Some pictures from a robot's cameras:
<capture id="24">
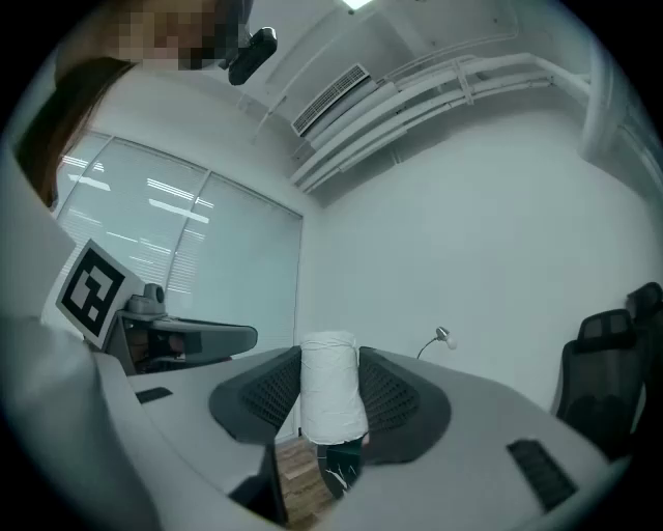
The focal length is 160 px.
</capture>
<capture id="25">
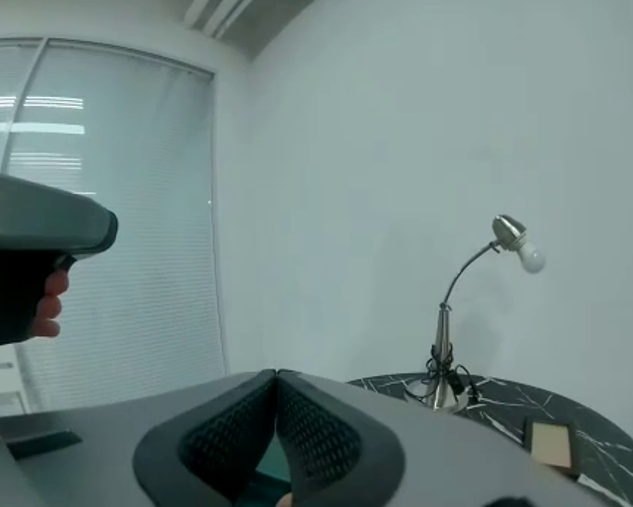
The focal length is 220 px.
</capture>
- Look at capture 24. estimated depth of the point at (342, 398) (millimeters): 85
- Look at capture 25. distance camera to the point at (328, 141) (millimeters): 978
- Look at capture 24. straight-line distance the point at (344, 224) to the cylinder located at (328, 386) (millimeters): 1726
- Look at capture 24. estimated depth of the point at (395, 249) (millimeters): 1226
